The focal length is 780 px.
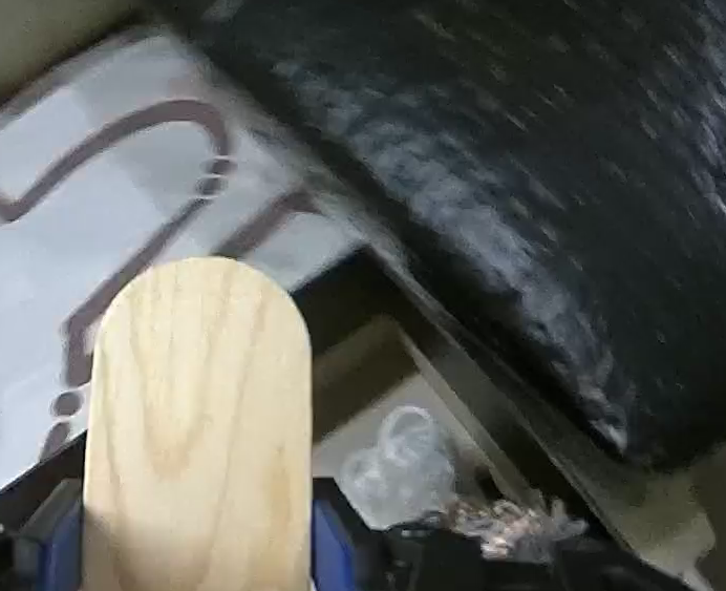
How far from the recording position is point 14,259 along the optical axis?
1.191 feet

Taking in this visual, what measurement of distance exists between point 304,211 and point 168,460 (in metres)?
0.230

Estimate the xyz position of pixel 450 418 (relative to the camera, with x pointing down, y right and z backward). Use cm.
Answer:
(4.5, 3.3, -28.7)

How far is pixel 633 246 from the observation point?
223mm

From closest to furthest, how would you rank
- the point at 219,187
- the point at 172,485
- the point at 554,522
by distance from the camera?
1. the point at 172,485
2. the point at 554,522
3. the point at 219,187

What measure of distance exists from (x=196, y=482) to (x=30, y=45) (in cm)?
36.3

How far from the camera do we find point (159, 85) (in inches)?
15.63

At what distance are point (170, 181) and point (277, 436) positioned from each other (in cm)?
26.3

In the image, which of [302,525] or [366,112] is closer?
[302,525]

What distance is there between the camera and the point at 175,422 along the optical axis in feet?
0.418

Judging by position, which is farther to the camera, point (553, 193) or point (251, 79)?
point (251, 79)

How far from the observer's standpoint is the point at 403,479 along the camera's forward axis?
0.230 metres

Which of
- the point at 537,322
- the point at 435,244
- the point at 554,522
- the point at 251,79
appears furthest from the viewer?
the point at 251,79

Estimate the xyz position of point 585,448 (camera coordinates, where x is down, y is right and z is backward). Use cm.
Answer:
(4.3, 6.5, -21.5)

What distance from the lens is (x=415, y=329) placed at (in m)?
0.268

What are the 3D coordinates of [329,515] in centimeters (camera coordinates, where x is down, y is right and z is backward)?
(3.5, -0.5, -12.1)

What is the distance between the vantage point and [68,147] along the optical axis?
1.278 ft

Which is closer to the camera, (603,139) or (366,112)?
(603,139)

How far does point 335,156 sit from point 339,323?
5.9cm

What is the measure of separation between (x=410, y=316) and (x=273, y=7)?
0.131 meters

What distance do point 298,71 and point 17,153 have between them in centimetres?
20.1

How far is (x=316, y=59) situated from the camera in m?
0.277

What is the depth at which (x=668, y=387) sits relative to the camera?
0.208 m
